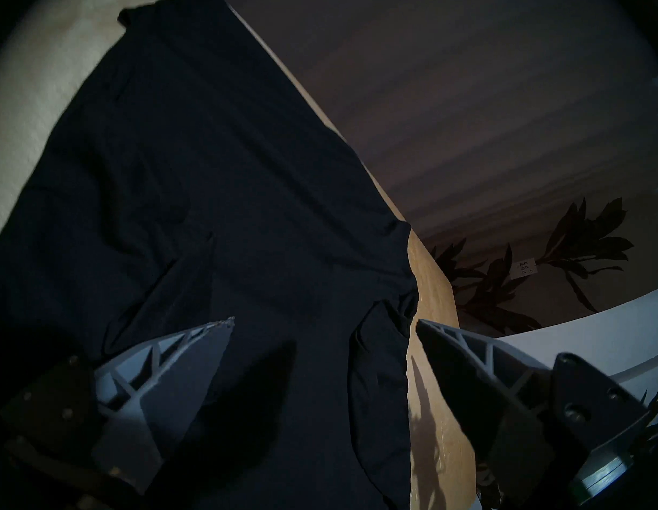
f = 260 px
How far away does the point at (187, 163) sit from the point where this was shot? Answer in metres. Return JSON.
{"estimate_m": 0.165}
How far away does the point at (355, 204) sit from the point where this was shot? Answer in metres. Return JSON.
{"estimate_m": 0.362}
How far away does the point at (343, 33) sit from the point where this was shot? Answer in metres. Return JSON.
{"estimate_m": 0.711}
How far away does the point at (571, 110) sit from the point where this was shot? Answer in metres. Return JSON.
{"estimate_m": 0.774}
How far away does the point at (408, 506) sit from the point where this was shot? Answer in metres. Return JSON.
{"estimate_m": 0.230}
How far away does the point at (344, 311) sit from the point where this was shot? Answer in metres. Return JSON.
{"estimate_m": 0.264}
